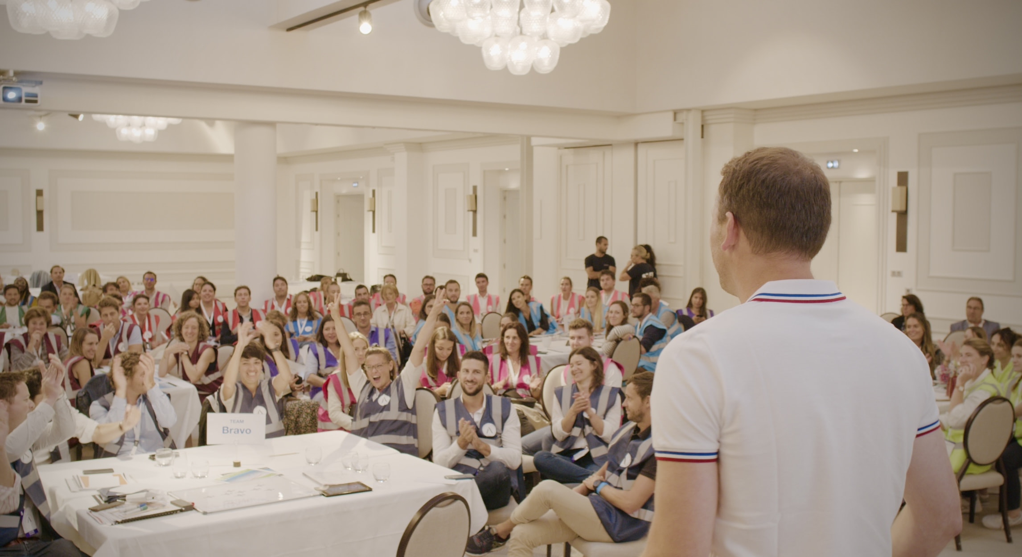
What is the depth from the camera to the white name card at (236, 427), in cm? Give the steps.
Edge pixels: (206, 427), (265, 427)
Actual size parallel to the image plane ≈ 31.6 cm
Size in the image = 265 − 206 = 59 px
Focal length ≈ 810 px
Depth = focal length × actual size / size in the image = 810 × 31.6 / 59 = 433.8 cm
